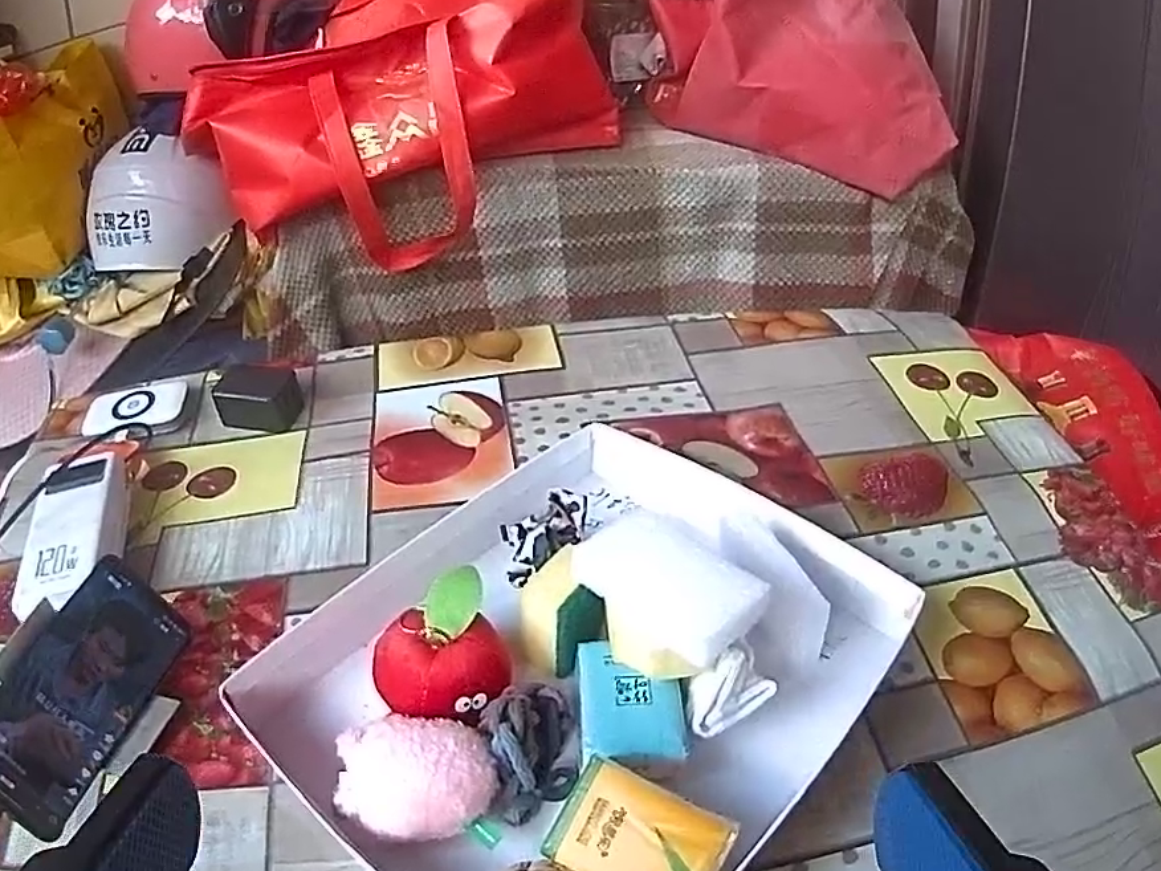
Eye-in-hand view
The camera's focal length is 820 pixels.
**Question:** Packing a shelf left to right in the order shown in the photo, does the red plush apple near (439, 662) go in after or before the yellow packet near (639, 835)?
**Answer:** before

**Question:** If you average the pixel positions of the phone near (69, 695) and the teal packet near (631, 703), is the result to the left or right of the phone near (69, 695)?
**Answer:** right

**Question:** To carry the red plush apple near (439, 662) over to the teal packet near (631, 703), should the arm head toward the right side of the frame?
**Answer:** yes

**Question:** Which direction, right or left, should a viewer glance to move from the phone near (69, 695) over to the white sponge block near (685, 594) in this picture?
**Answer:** right

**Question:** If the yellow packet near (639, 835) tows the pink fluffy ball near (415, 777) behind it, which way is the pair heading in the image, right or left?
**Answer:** right

